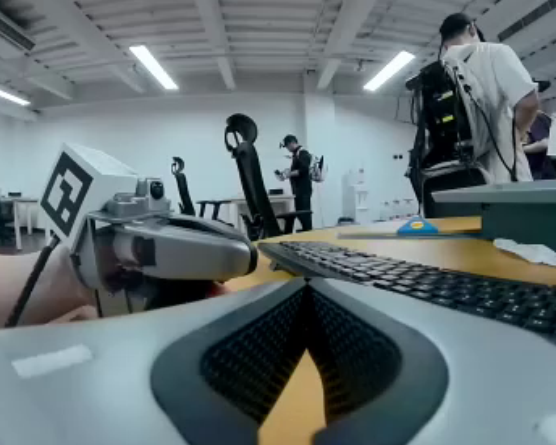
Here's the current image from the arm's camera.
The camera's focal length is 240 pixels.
Operator: The spot at (89, 112) — depth, in m?
Robot: about 3.63 m
Operator: Need depth of the spot at (401, 156) from the camera. Answer in m.
Robot: about 3.72 m
Operator: Which is nearer to the camera, would you say: the spot at (146, 123) or the spot at (526, 300)?
Robot: the spot at (526, 300)
Operator: Which of the two, the spot at (261, 72) or the spot at (454, 59), is further from the camera?
Robot: the spot at (261, 72)
Operator: how far apart the spot at (89, 112) and the spot at (526, 300)
Answer in m.
Robot: about 5.37 m
